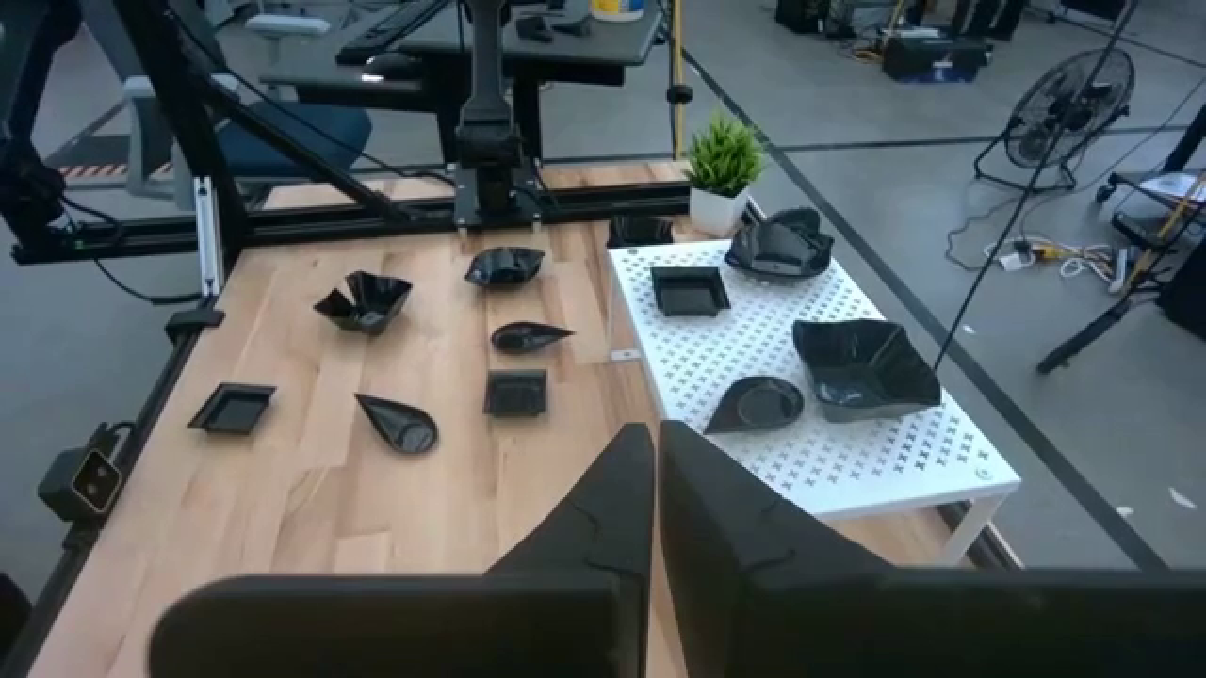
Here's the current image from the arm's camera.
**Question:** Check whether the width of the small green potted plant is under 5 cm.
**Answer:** No.

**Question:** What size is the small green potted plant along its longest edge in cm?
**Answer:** About 14.8 cm.

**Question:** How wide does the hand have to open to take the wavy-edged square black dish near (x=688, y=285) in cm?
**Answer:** About 6.3 cm.

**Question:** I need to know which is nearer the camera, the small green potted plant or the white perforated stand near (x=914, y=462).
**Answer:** The white perforated stand.

